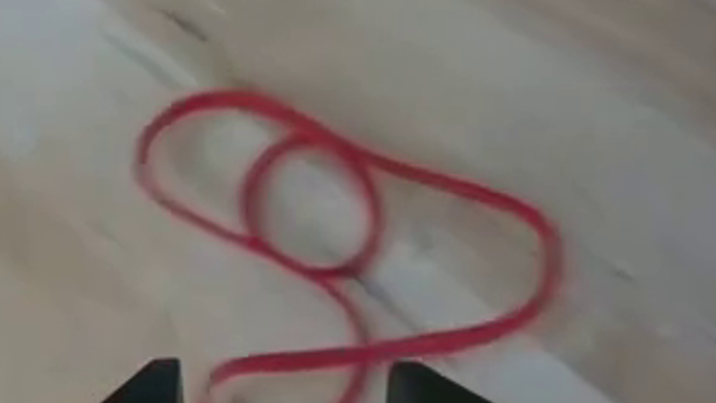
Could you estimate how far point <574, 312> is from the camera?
139 mm
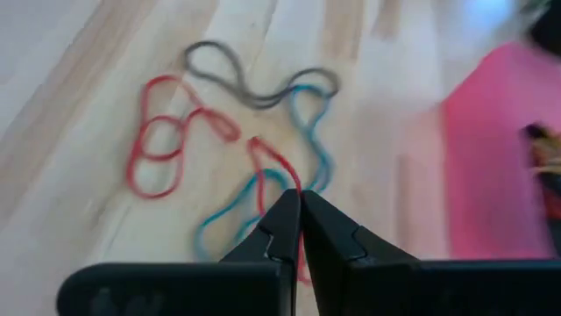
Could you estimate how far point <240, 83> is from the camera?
215 mm
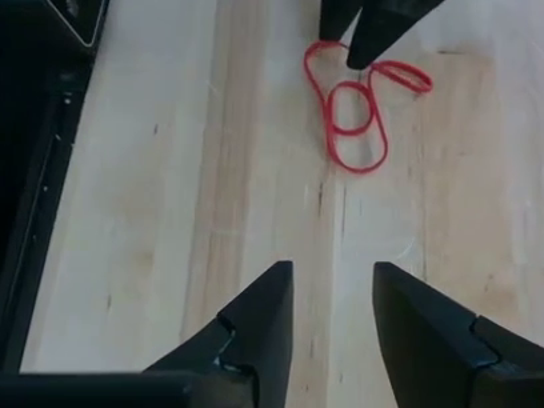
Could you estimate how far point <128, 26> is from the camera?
262 mm
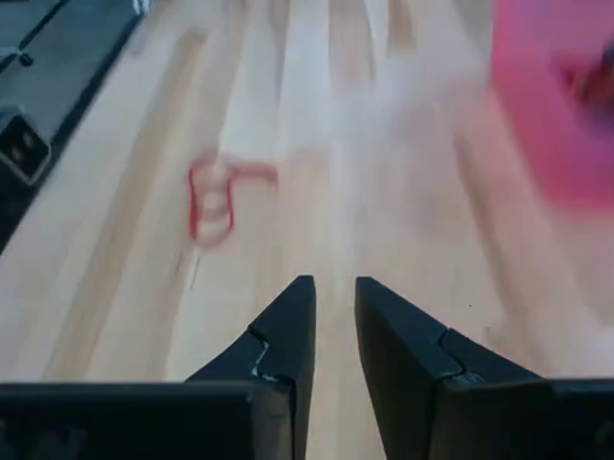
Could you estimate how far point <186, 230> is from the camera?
279 mm
